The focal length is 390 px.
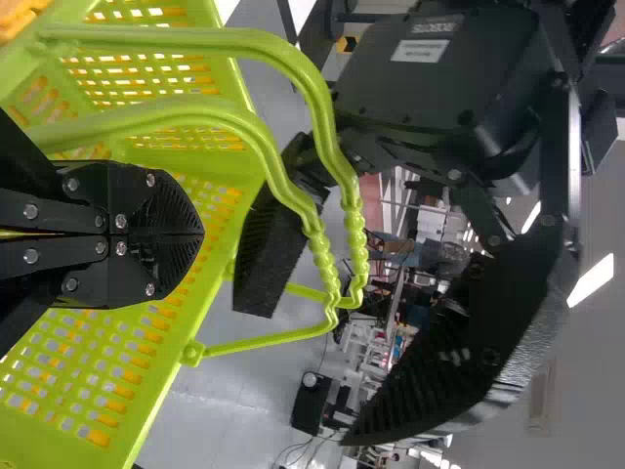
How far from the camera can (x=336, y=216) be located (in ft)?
13.579

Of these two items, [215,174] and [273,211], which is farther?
[215,174]

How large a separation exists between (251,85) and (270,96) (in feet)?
0.739

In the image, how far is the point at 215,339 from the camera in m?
2.237

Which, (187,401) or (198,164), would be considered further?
(187,401)

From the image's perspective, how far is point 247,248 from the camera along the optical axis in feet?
0.660

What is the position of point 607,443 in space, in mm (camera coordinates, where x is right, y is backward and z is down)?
(2365, -3110, 1718)

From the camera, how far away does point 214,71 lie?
12.34 inches

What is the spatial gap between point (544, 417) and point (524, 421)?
24.76 inches

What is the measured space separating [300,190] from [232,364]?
8.392 feet

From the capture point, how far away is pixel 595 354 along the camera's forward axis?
3.628 m

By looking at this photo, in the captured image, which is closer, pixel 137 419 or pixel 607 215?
pixel 137 419

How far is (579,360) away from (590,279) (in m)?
0.852

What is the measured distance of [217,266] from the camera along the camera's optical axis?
0.366 m

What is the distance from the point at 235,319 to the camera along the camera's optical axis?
2.442 m

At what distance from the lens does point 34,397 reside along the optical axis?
12.84 inches

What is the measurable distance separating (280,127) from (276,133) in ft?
0.190

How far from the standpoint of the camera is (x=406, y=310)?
560.4 cm

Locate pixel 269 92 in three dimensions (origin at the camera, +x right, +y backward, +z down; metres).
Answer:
(-0.282, -2.268, -0.828)

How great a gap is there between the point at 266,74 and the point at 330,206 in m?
1.835

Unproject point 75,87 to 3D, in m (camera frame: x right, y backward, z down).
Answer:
(-0.211, -0.334, -0.127)

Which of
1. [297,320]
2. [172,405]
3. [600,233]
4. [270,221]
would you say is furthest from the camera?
[600,233]

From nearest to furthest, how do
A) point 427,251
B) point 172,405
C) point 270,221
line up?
point 270,221
point 172,405
point 427,251
